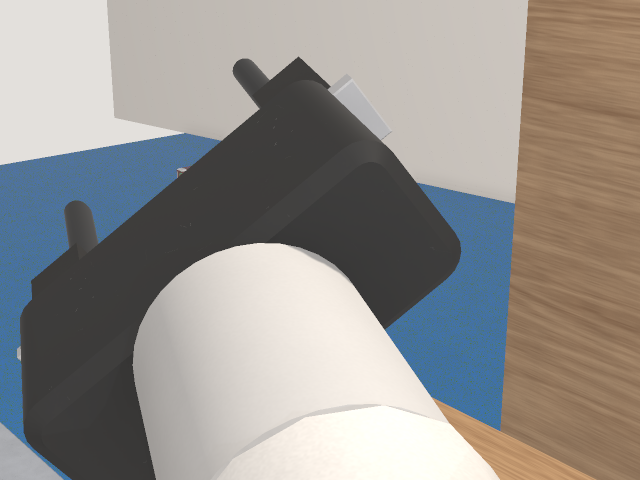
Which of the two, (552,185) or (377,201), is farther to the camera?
(552,185)

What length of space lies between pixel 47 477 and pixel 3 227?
6.460 feet

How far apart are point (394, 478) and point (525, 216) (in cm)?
64.7

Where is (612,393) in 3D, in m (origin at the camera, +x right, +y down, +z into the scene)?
(0.210, 0.110, 0.744)

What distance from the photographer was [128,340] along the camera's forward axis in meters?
0.23

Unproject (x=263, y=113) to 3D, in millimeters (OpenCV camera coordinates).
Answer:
(-14, -32, 264)

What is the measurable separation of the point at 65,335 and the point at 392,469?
0.12 metres

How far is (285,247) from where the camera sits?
21.9 cm

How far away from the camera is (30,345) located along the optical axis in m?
0.25

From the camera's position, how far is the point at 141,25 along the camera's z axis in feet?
15.63

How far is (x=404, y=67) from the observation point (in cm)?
387.8

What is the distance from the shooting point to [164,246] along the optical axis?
0.24 m

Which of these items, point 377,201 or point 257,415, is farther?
point 377,201

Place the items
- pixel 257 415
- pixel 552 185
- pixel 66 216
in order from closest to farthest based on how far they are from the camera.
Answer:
pixel 257 415 < pixel 66 216 < pixel 552 185

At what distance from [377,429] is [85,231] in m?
0.20

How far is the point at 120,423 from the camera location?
0.755 ft

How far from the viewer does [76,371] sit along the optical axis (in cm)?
22.6

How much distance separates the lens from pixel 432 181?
3.93 m

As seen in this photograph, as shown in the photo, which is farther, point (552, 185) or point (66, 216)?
point (552, 185)

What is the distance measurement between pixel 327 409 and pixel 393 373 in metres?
0.02

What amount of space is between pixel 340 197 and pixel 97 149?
4.36 m

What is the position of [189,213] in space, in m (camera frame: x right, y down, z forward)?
(-0.031, -0.006, 0.248)

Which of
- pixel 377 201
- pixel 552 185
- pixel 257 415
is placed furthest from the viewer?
pixel 552 185
